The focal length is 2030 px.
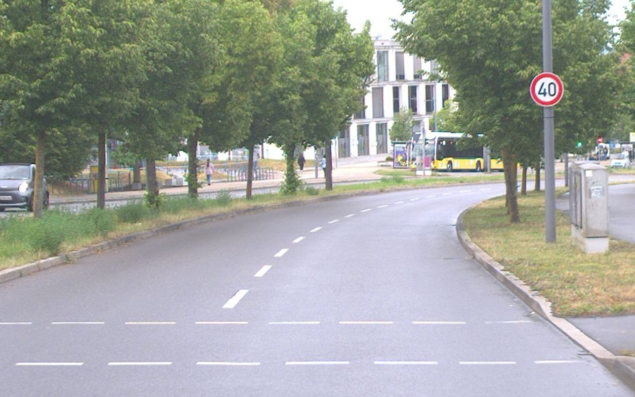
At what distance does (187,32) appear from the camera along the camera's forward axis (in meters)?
45.4

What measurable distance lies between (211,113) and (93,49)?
17.6 meters

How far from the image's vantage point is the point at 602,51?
44.0 metres

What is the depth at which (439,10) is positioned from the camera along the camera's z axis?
1742 inches

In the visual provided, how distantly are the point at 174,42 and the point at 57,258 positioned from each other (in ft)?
30.8

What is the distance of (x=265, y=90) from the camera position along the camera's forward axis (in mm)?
59990

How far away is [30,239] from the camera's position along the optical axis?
115 feet

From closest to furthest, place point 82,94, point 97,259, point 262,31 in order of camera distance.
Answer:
point 97,259, point 82,94, point 262,31

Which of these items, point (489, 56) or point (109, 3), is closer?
point (109, 3)

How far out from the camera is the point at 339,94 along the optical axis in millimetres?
72252

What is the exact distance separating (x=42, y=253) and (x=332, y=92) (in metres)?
41.2

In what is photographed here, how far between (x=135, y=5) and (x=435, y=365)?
22.9 m

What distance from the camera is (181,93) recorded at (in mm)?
46158

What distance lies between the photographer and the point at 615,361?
52.3ft

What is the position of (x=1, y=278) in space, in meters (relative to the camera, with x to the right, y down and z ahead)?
(-3.94, 0.99, 25.47)

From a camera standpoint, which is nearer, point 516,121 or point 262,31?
point 516,121

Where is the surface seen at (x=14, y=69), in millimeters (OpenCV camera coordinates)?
(-5710, -2421, 38473)

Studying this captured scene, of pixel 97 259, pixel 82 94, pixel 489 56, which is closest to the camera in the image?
pixel 97 259

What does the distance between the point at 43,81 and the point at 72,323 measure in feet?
57.1

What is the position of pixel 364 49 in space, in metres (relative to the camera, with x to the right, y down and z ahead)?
(1.86, -5.81, 79.96)

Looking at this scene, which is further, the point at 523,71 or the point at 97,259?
the point at 523,71

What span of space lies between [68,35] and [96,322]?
1854 cm

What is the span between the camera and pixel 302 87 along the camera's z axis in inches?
2763
